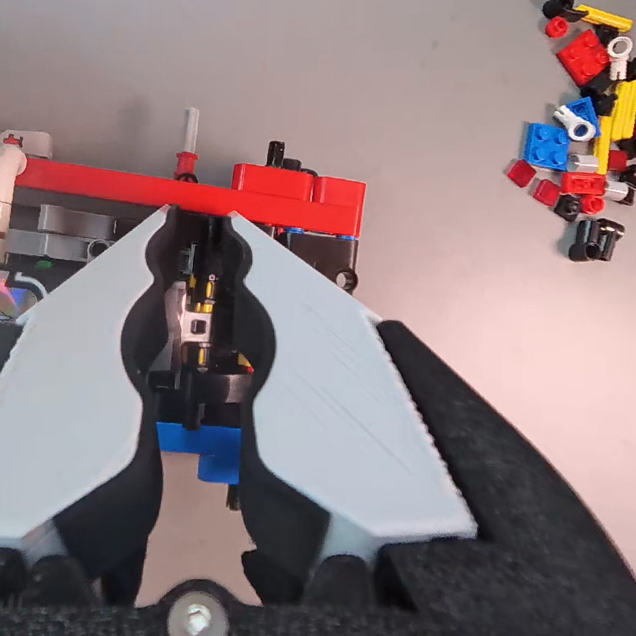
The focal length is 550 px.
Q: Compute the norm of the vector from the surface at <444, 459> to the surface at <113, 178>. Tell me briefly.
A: 4.3 in
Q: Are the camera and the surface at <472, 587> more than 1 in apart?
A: Yes.
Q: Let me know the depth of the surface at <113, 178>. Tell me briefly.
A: Approximately 5.5 in.
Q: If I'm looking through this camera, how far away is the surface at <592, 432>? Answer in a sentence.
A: It's 10.0 in away.
